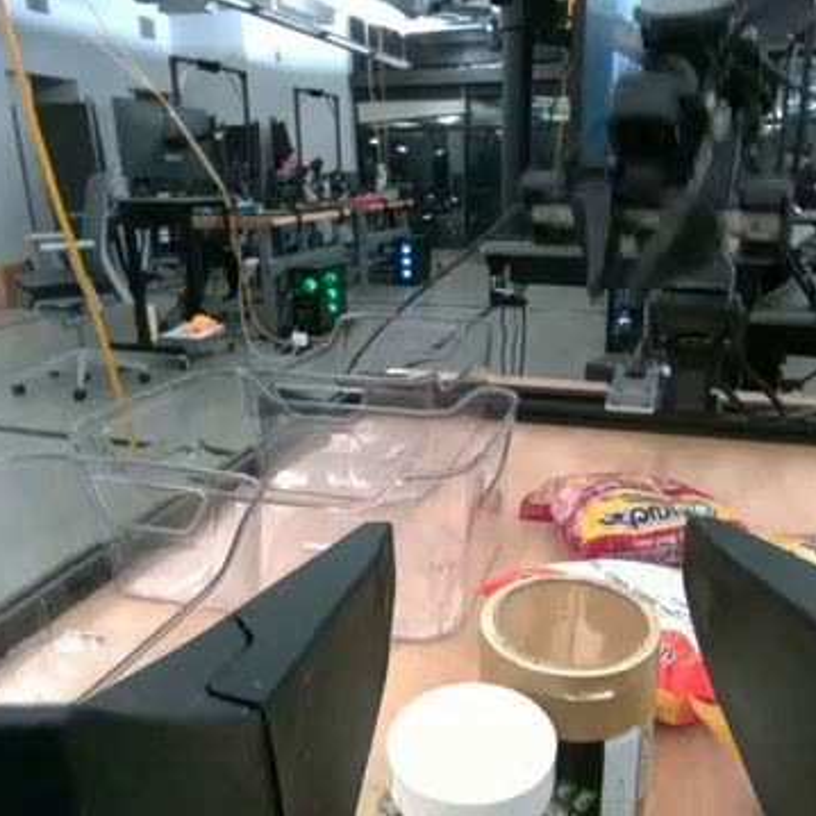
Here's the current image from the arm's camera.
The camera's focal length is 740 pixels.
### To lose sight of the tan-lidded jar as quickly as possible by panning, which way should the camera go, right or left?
left

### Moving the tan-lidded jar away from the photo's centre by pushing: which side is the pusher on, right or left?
left

